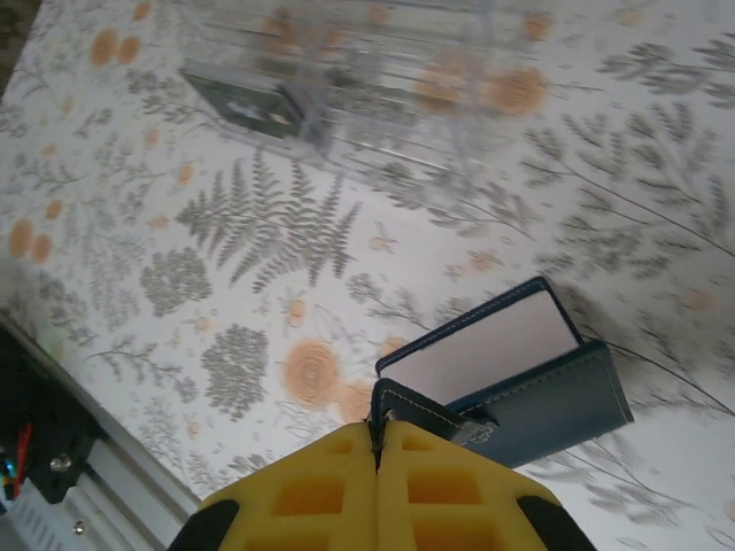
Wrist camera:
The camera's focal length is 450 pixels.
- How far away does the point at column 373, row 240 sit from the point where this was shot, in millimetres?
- ~273mm.
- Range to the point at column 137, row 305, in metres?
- ~0.351m.
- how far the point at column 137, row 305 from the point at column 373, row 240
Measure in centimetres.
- ~20.7cm.
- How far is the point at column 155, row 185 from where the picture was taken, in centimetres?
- ~36.4cm.
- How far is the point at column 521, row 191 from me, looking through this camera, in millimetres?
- ~240mm.
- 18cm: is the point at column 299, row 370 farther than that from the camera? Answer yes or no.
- Yes.
